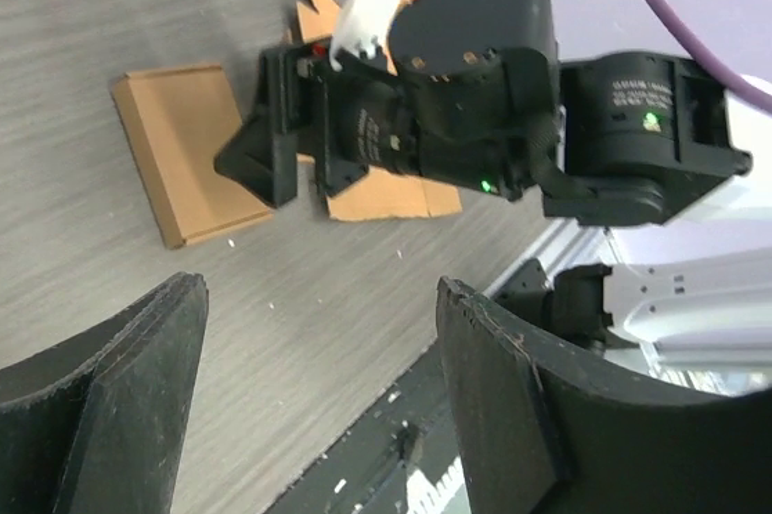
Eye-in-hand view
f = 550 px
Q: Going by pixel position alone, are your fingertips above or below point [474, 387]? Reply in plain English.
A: In the camera image, the fingertips are above point [474, 387].
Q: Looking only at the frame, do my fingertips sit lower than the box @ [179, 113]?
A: Yes.
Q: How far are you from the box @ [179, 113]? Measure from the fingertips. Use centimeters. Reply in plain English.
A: My estimate: 30.0 centimetres.
